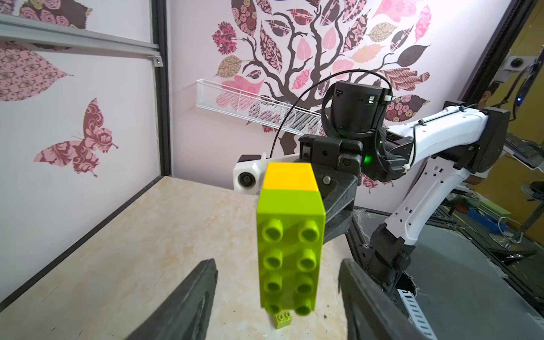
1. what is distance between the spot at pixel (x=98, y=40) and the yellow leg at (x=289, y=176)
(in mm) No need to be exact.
About 585mm
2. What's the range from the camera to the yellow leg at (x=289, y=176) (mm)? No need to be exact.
About 118mm
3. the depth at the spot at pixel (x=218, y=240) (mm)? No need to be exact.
About 548mm
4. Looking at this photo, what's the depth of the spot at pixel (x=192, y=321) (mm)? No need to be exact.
About 76mm
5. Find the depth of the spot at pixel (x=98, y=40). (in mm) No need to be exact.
About 434mm
